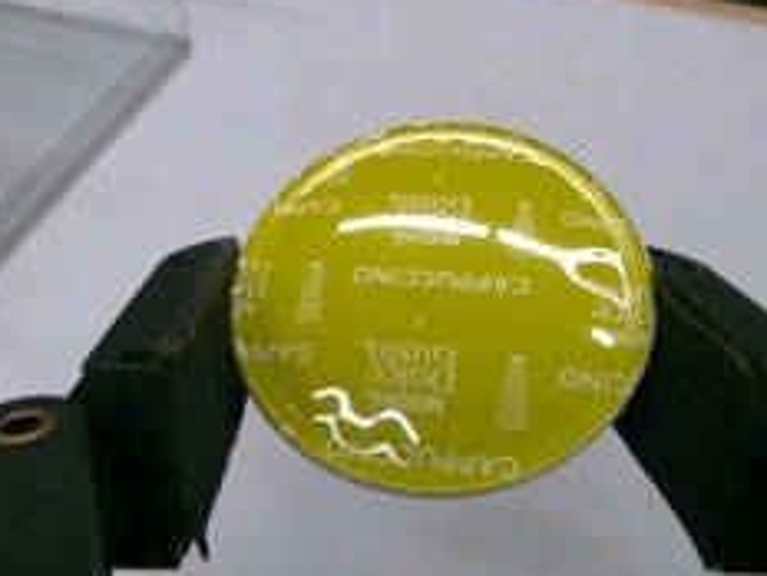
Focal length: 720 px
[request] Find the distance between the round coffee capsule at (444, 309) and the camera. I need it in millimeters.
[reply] 85
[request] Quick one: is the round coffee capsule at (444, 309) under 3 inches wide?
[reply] Yes
